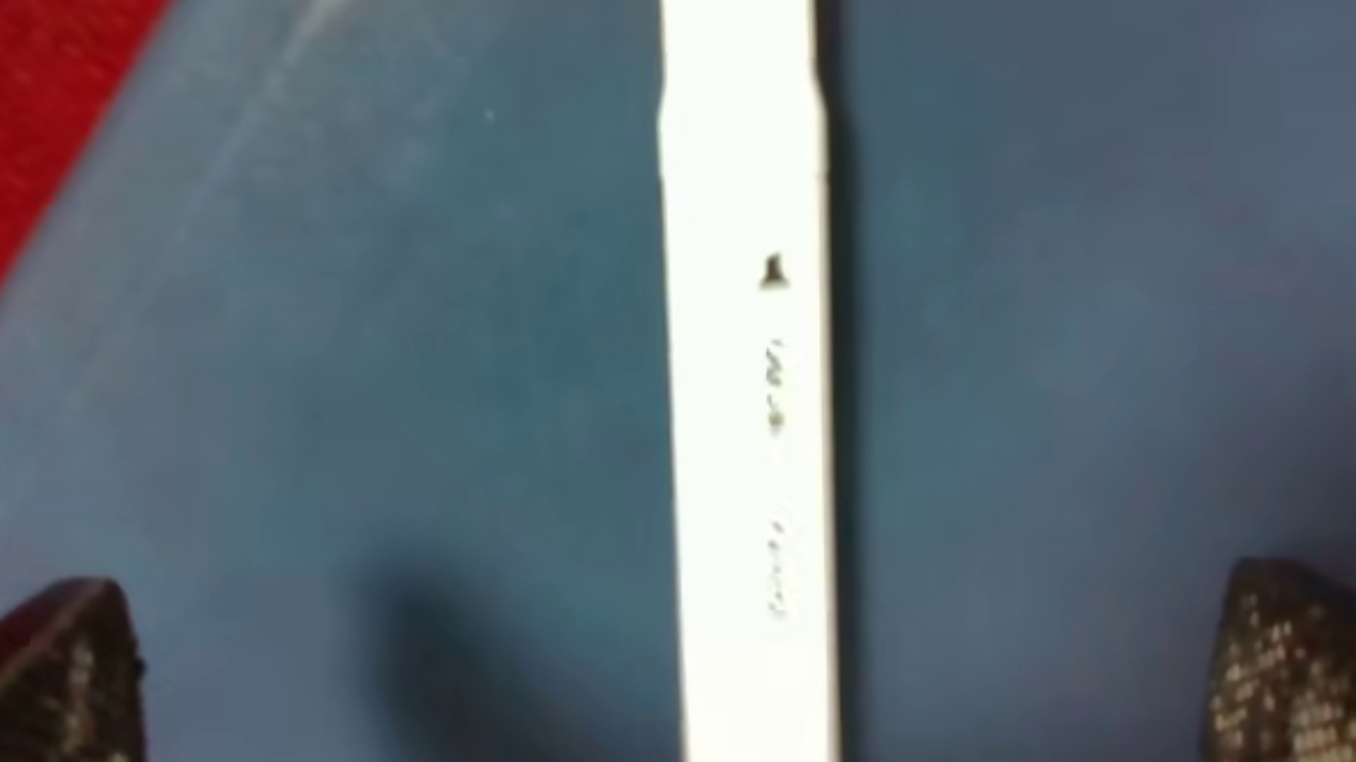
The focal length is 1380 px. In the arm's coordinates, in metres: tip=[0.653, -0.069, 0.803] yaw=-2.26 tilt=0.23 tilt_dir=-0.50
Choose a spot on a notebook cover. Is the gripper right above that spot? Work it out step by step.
Notebook cover: pixel (392, 362)
Going straight down, the gripper lands at: (669, 591)
Offset right in the image ~ -0.029 m
Offset up in the image ~ 0.021 m
Image right, in the arm's axes = (cos(yaw), sin(yaw)) = (cos(-2.26), sin(-2.26)) = (-0.636, -0.772)
Image up, in the arm's axes = (-sin(yaw), cos(yaw)) = (0.772, -0.636)
Move = offset right * image right + offset up * image up = -0.029 * (-0.636, -0.772) + 0.021 * (0.772, -0.636) = (0.035, 0.009) m
New position = tip + move = (0.653, -0.069) + (0.035, 0.009) = (0.688, -0.060) m
Distance to move = sqrt(0.035**2 + 0.009**2) = 0.036 m
Lined up (within 0.02 m)? 0.036 >= 0.02, so no
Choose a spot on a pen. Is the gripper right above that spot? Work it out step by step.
Pen: pixel (747, 341)
Going straight down, the gripper lands at: (669, 591)
Offset right in the image ~ 0.008 m
Offset up in the image ~ 0.027 m
Image right, in the arm's axes = (cos(yaw), sin(yaw)) = (cos(-2.26), sin(-2.26)) = (-0.636, -0.772)
Image up, in the arm's axes = (-sin(yaw), cos(yaw)) = (0.772, -0.636)
Move = offset right * image right + offset up * image up = 0.008 * (-0.636, -0.772) + 0.027 * (0.772, -0.636) = (0.016, -0.023) m
New position = tip + move = (0.653, -0.069) + (0.016, -0.023) = (0.669, -0.092) m
Distance to move = sqrt(0.016**2 + (-0.023)**2) = 0.028 m
Lined up (within 0.02 m)? 0.028 >= 0.02, so no
